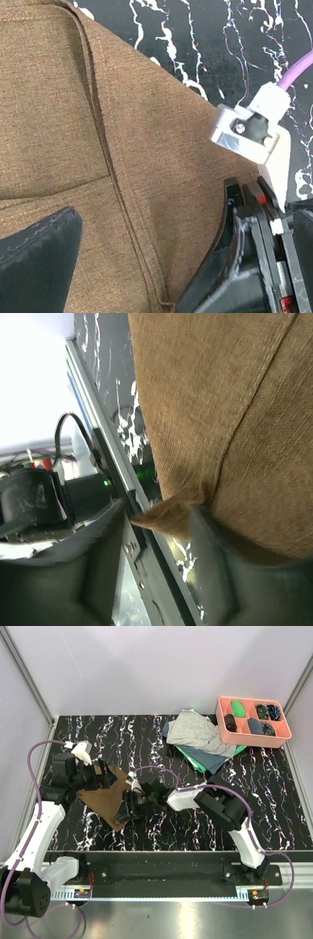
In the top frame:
> Which way is the napkin located at 3,108 from the fingertips, left or right, and how far in centimeters? Just the number. Use signs: + is right.
-14.3
> How far should I advance the hand so its fingertips are level with the napkin located at 3,108 in centimeters? Just the number.
13.1
